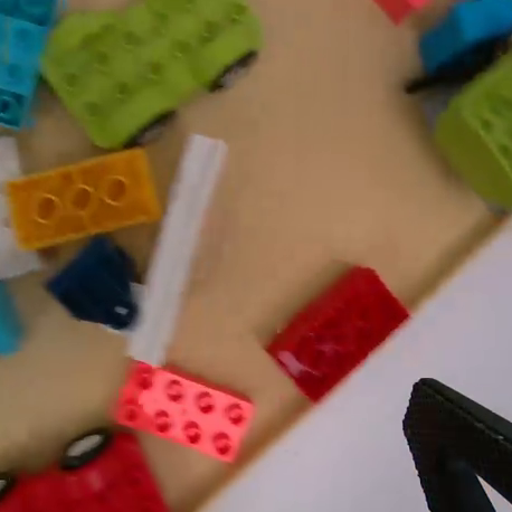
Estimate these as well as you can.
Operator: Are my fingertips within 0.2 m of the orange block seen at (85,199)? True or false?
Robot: true
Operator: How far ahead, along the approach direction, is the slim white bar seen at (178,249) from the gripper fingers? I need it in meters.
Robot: 0.094 m
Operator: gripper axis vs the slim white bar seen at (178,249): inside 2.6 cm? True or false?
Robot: true
